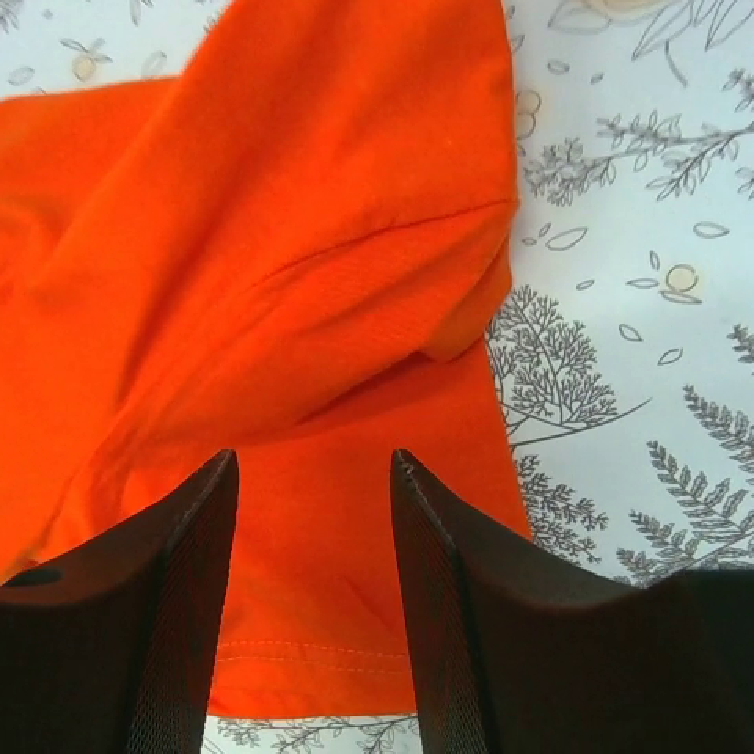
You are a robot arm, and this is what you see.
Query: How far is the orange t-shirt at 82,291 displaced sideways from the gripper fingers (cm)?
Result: 6.9 cm to the left
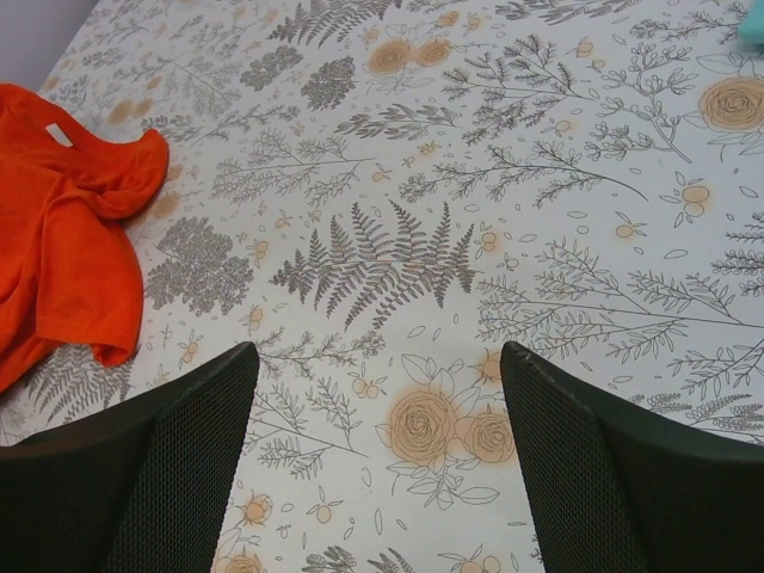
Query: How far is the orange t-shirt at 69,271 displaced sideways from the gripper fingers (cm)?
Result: 26.6 cm to the left
